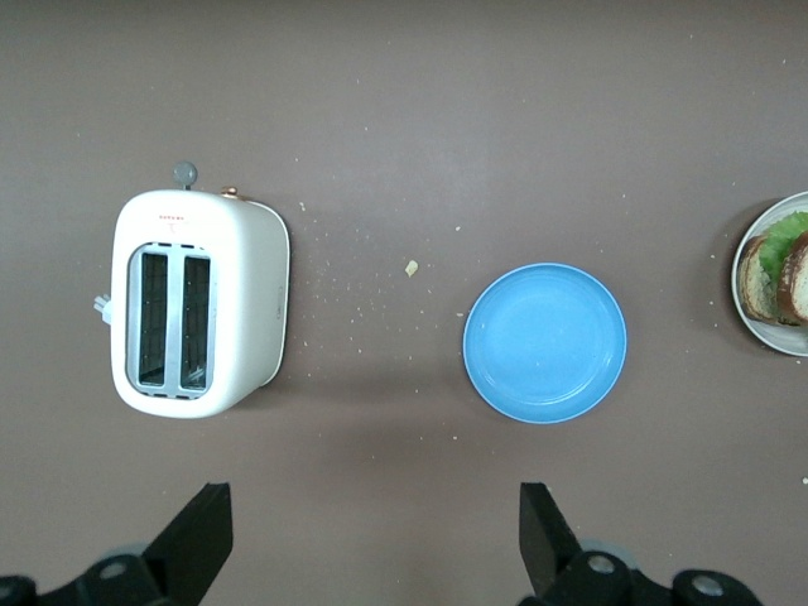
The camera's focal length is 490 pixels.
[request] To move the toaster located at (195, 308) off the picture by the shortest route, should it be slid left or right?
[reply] left
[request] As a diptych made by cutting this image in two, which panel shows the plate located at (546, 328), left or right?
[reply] right
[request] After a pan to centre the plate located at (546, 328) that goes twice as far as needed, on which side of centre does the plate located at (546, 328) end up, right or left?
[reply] left
